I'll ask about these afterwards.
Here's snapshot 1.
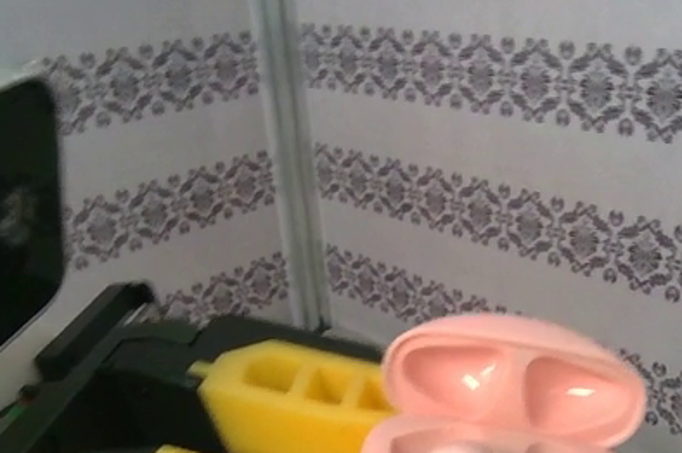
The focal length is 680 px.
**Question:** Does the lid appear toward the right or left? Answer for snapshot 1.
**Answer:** right

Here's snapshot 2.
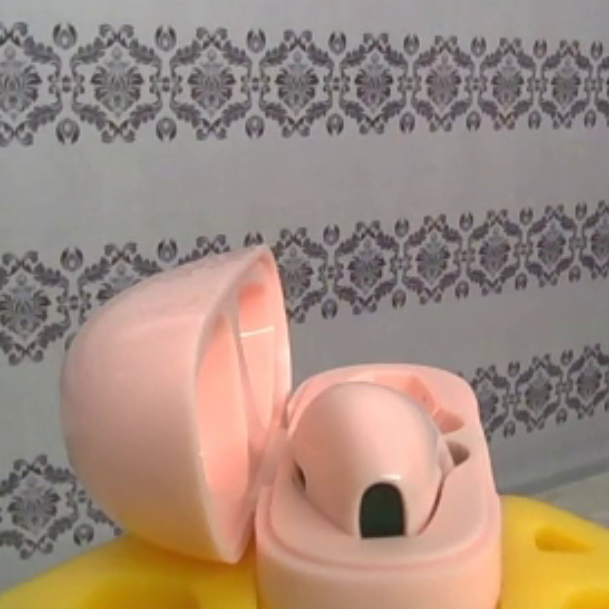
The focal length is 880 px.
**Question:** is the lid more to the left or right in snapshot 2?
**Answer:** left

